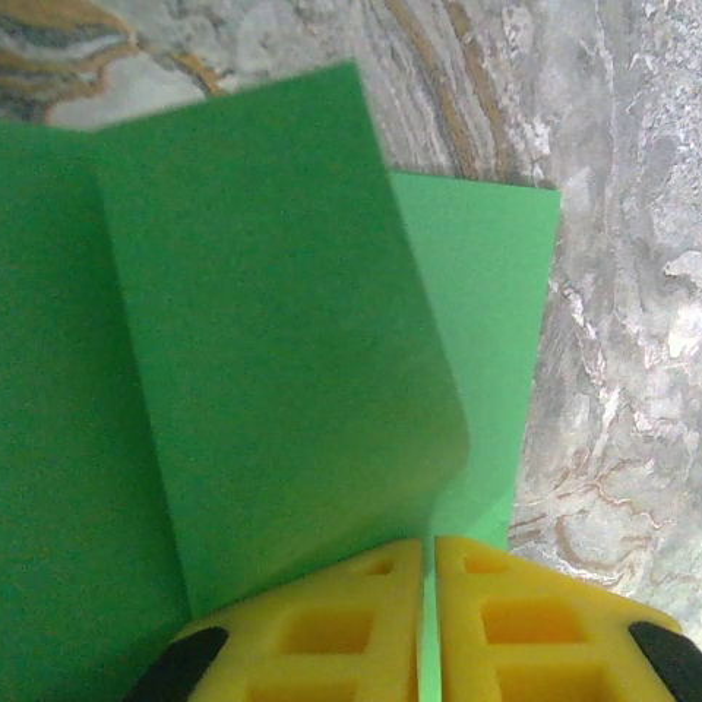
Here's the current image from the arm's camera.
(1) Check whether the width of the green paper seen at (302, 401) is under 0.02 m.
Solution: no
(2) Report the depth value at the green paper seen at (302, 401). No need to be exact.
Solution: 0.07 m
